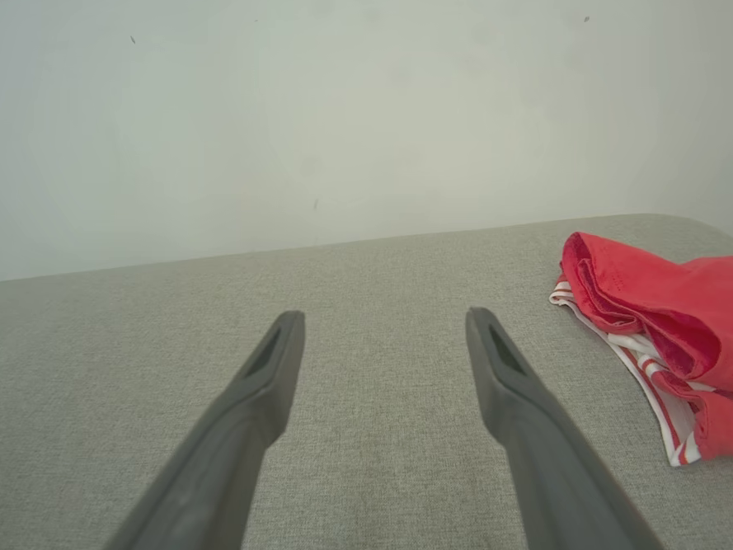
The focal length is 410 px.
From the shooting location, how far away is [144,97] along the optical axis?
1.924ft

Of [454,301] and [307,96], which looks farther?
[307,96]

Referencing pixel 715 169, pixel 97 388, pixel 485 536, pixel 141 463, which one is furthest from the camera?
pixel 715 169

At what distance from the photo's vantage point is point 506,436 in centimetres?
7.7

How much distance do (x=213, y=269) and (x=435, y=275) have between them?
252 millimetres

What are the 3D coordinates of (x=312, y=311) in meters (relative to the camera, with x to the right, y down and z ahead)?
(-0.045, 0.031, 0.346)

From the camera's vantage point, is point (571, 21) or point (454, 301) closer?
point (454, 301)

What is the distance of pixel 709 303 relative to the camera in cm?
22.1

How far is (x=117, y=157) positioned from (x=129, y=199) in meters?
0.062

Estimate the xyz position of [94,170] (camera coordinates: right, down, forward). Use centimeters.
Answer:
(-40.3, -15.5, 64.2)

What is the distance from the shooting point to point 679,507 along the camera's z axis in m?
0.168

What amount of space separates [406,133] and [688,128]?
0.385 meters

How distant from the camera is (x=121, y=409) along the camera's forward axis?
0.277 meters

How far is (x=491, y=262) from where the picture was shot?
0.383 meters

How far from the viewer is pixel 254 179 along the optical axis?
0.626m

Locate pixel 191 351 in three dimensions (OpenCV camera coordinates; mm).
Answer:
(-135, 60, 321)

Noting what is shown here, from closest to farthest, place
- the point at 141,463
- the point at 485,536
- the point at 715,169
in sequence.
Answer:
the point at 485,536
the point at 141,463
the point at 715,169

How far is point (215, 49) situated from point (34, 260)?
0.496 metres

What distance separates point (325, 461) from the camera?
220 millimetres

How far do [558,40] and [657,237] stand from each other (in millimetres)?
276

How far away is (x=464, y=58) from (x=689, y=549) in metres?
0.541

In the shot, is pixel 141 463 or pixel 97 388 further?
pixel 97 388

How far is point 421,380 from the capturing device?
25.8 centimetres
